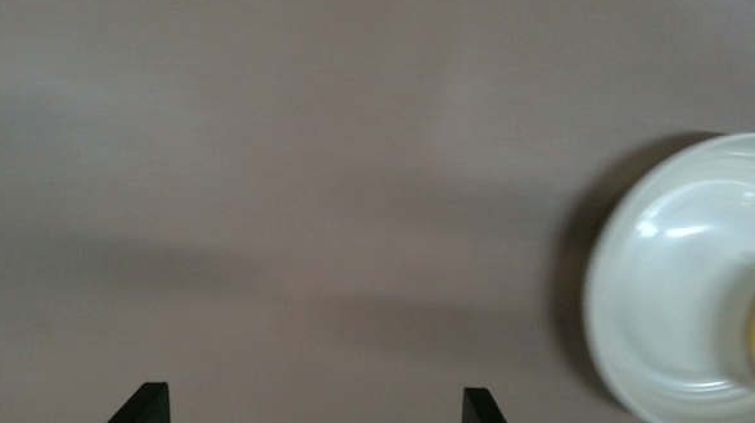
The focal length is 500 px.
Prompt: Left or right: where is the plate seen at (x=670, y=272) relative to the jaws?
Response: right

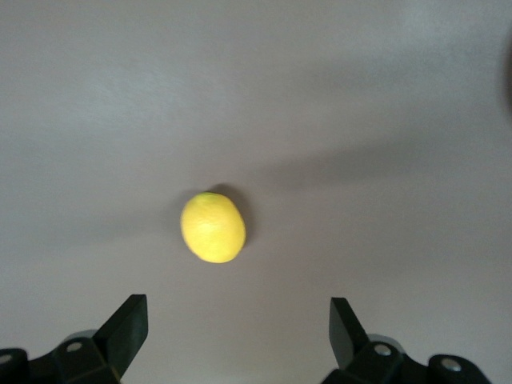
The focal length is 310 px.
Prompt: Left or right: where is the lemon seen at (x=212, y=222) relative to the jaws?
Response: left

